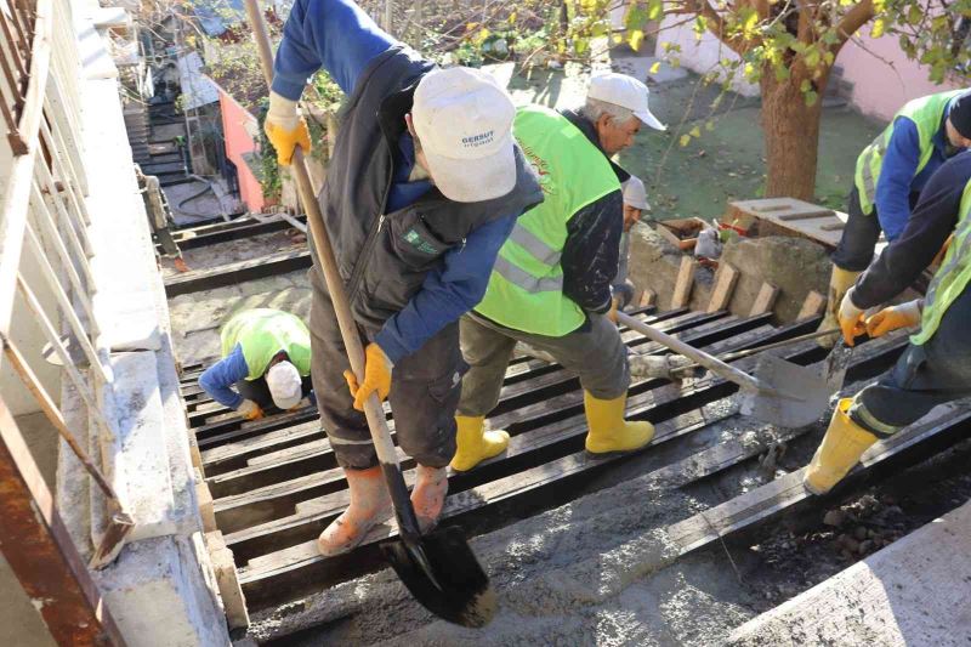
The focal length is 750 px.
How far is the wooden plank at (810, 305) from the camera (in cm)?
519.1
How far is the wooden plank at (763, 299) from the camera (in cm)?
550.8
